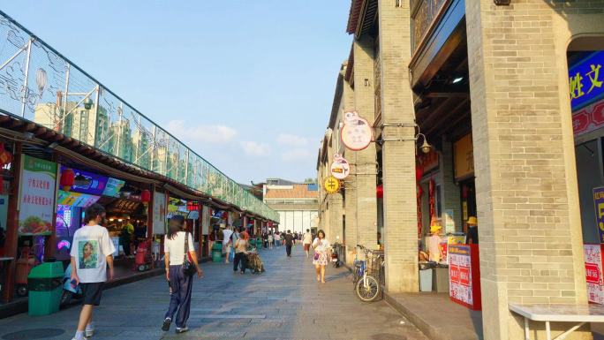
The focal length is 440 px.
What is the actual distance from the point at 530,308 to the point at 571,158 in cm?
190

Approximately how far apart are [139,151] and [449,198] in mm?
11566

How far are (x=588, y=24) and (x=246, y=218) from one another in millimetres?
34557

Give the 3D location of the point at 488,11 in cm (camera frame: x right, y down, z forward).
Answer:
(236, -201, 562)

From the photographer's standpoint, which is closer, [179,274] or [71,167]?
[179,274]

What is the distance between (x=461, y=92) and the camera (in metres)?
11.7

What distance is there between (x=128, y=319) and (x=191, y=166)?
14228mm

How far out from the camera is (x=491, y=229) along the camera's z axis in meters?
5.29

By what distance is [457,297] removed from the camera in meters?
8.86

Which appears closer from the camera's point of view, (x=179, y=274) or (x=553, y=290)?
(x=553, y=290)

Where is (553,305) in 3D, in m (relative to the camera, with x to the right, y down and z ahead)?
(2.84, 1.53, 5.02)

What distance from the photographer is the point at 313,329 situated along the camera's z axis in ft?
24.3

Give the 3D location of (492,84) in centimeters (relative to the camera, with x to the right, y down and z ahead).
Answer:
(236, -106, 550)

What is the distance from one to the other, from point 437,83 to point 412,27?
6.28 feet

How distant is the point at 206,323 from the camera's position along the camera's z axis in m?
7.79

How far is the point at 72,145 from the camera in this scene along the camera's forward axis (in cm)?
923

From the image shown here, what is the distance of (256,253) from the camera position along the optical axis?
17.5m

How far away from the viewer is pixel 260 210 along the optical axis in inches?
1891

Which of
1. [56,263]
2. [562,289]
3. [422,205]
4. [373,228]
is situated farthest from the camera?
[422,205]

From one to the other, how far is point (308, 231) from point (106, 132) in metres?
15.3

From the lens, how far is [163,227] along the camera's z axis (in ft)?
56.7

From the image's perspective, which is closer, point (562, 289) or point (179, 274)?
point (562, 289)

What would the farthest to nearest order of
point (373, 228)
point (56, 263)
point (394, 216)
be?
1. point (373, 228)
2. point (394, 216)
3. point (56, 263)
